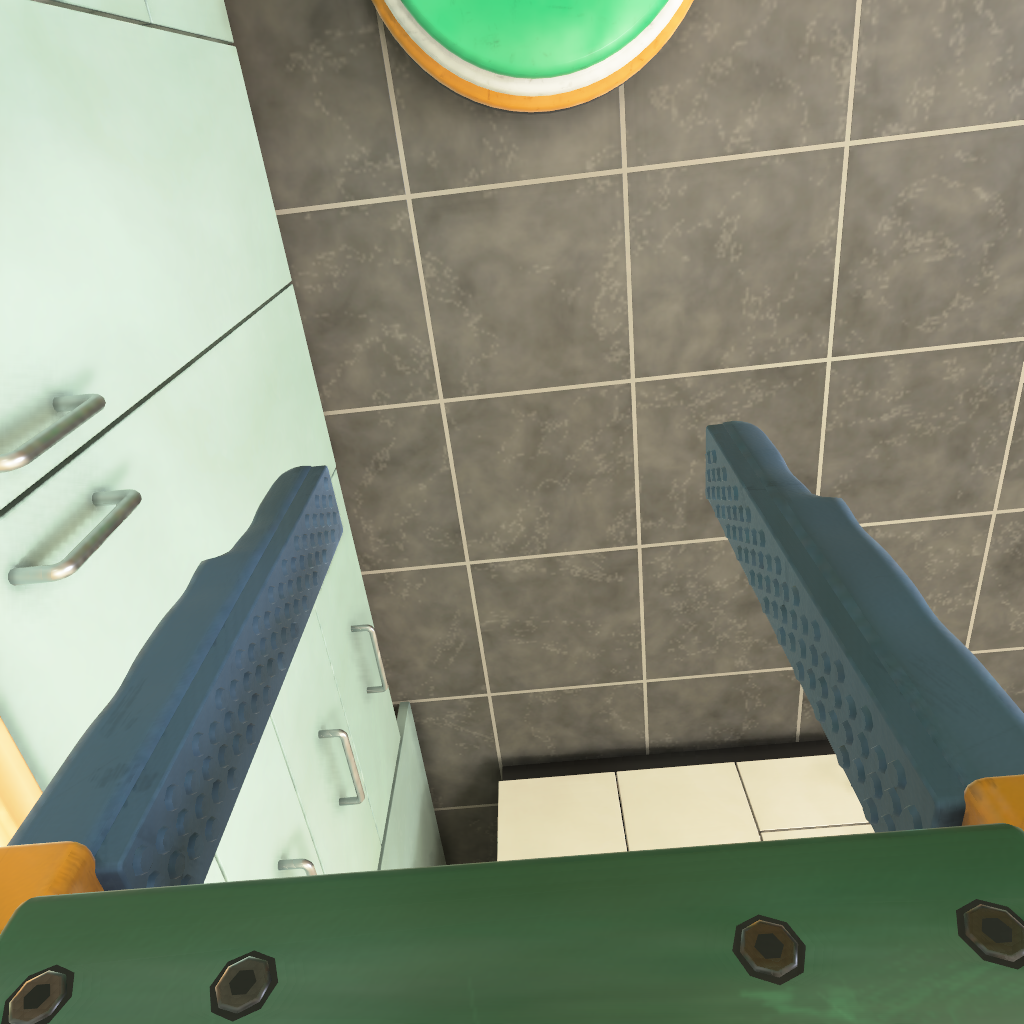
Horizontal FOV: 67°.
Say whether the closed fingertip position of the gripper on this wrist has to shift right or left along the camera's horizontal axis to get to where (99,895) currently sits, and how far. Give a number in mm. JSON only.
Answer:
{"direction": "left", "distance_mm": 35}

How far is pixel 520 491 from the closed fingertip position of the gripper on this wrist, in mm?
1122

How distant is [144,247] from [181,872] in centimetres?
66.5

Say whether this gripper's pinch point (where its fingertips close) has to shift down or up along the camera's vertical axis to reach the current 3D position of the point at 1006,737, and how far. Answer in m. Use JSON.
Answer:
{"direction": "down", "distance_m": 0.030}

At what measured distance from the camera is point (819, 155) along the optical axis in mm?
1051

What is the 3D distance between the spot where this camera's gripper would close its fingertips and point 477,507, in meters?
1.137

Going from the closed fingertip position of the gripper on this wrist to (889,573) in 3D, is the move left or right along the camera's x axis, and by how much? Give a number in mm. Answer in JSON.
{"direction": "right", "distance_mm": 51}

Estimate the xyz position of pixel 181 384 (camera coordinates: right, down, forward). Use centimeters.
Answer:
(-29.3, -11.3, 68.0)

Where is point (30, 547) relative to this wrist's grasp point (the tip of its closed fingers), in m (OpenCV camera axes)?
(-0.292, 0.029, 0.295)

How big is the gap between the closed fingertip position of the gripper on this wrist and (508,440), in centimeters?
108.4

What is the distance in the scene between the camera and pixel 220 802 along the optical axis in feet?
0.330

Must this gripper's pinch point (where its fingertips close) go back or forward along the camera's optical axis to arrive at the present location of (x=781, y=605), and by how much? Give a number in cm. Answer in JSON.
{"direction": "back", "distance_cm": 4.9}

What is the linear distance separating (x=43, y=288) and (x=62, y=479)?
0.411 feet

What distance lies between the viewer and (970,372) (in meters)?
1.195

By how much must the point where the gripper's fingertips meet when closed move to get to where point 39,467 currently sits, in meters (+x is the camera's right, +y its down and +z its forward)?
(-0.296, -0.021, 0.310)

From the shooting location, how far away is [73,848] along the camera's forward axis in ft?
0.252

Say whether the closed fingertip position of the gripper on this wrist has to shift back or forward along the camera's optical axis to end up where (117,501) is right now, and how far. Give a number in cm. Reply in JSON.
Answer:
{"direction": "forward", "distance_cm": 36.2}

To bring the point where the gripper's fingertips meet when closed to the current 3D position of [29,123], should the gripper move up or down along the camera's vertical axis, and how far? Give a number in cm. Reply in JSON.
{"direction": "up", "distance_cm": 24.8}

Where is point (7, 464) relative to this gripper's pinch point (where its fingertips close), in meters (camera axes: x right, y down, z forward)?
(-0.271, -0.018, 0.242)

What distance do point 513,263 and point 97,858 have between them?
43.81 inches
